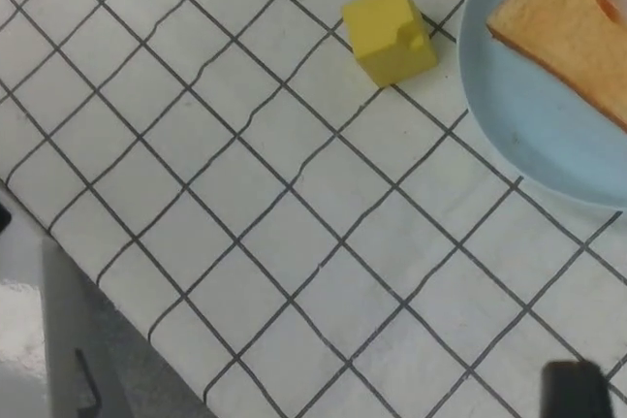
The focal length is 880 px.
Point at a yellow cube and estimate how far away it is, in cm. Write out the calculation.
Pixel: (387, 27)
Edge pixels: (353, 52), (422, 19)
Apparent size = √((422 - 353)² + (52 - 19)²) = 76 px
Real size ≈ 3.9 cm
Distance = focal length × real size / apparent size = 880 × 3.9 / 76 = 45.2 cm
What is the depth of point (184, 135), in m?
0.502
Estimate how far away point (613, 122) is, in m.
0.418
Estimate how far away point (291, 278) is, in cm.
45.1
